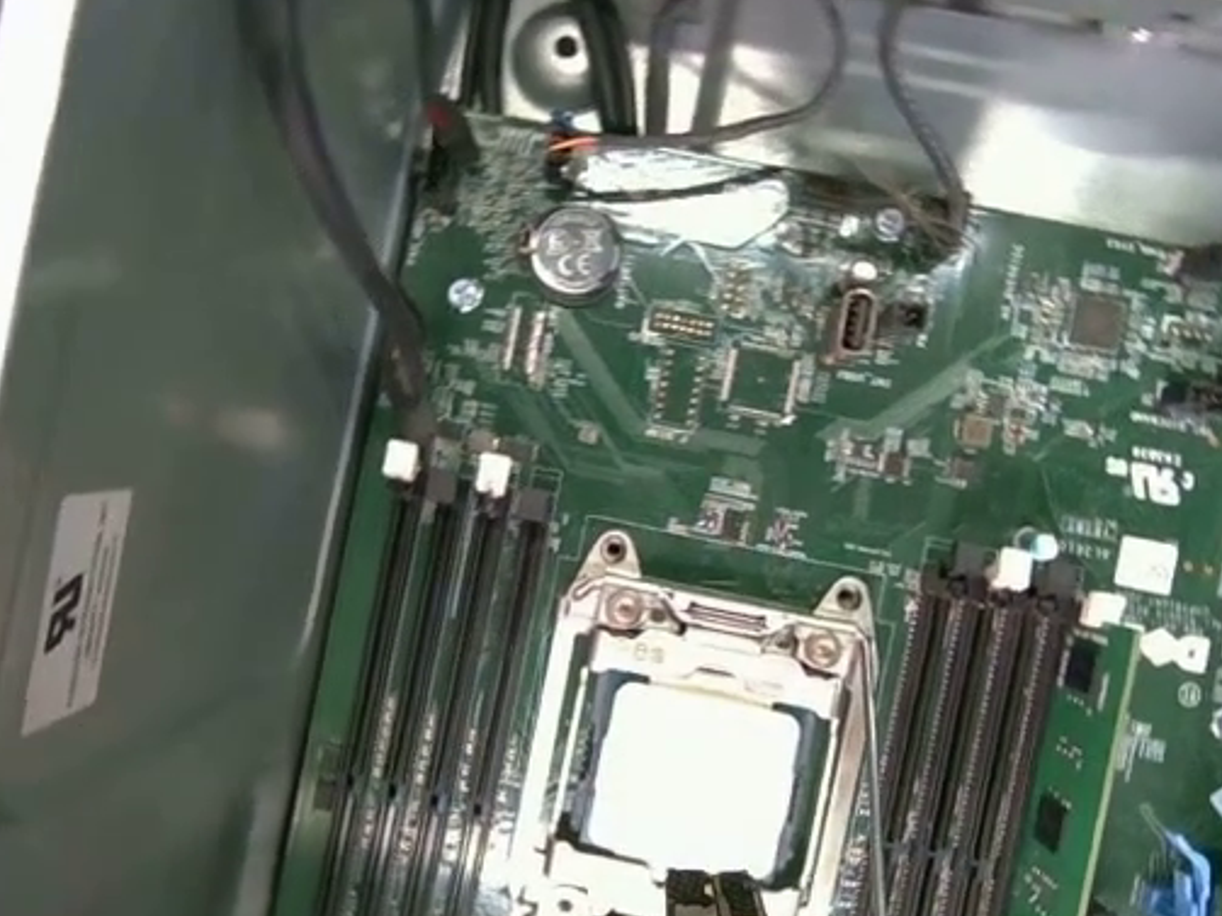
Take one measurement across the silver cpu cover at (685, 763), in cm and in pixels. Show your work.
Physical size: about 7.8 cm
Opposite edges: (533, 739), (856, 792)
Apparent size = sqrt((856 - 533)^2 + (792 - 739)^2) = 327 px
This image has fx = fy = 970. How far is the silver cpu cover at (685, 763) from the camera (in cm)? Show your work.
Depth = focal length * physical size / apparent size = 970 * 7.8 / 327 = 23.1 cm
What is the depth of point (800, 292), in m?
0.23
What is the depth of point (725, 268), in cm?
22.5
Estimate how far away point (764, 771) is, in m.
0.23
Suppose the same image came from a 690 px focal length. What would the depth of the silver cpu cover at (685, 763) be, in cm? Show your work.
Depth = focal length * physical size / apparent size = 690 * 7.8 / 327 = 16.5 cm
